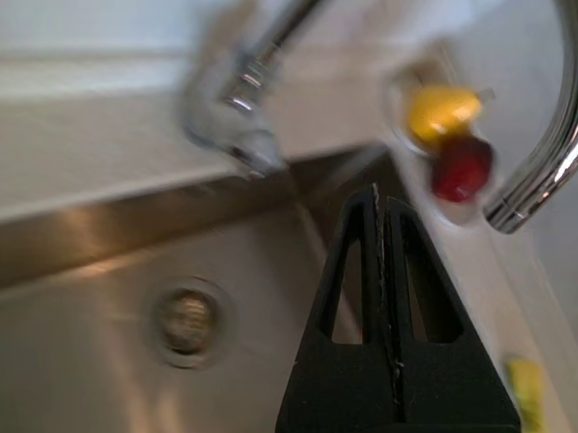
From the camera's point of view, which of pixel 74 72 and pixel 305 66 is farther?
pixel 305 66

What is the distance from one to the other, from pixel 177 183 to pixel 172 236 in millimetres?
196

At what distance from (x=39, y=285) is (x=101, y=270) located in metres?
0.067

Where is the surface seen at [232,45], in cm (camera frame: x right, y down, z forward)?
(-4.5, -13.8, 38.1)

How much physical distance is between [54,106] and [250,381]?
41.0 centimetres

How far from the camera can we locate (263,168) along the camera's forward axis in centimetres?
39.1

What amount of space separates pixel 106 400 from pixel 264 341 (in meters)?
0.210

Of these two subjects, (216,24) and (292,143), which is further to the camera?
(292,143)

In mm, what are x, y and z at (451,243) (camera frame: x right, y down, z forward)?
(212, 35, 591)

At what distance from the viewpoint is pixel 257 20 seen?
1.204ft

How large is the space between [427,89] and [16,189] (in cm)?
48.1

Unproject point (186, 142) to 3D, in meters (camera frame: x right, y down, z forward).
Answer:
(-0.094, -0.069, 0.444)

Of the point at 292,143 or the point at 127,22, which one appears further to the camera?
the point at 292,143

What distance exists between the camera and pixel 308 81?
1.816 ft

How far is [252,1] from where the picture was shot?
0.374 m

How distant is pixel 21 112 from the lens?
377 mm

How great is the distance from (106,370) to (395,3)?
1.682ft

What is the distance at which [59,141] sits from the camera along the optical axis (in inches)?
15.12

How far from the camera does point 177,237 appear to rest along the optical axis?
62.0cm

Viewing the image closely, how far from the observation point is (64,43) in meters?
0.338

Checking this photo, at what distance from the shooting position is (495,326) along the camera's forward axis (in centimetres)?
58.2
